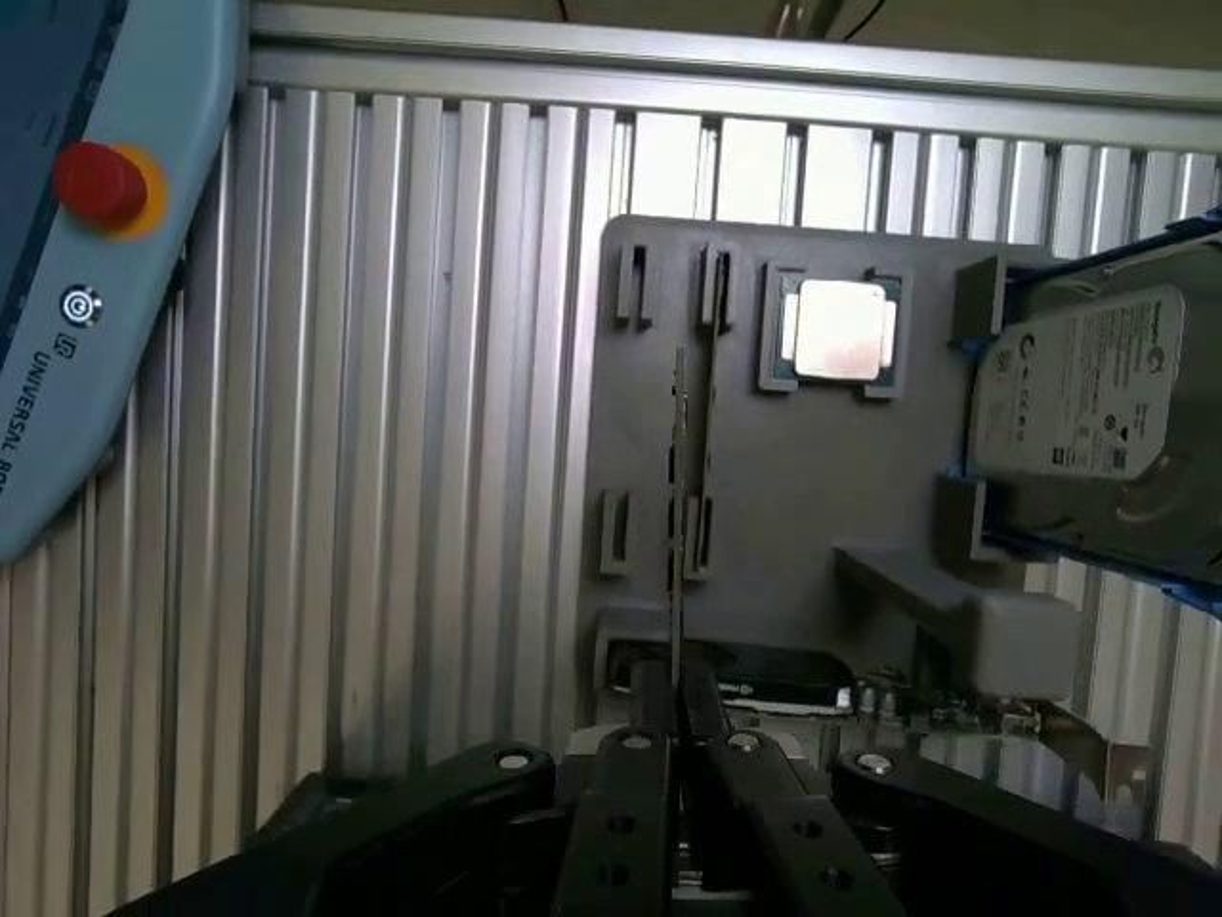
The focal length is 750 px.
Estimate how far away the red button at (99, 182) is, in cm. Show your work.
Real size: about 2.8 cm
Edge pixels: (88, 218), (111, 149)
Apparent size = sqrt((111 - 88)^2 + (218 - 149)^2) = 73 px
Distance from the camera = focal length * real size / apparent size = 750 * 2.8 / 73 = 28.8 cm
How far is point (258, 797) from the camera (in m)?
0.357
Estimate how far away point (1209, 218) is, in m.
0.212
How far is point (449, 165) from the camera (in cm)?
34.8
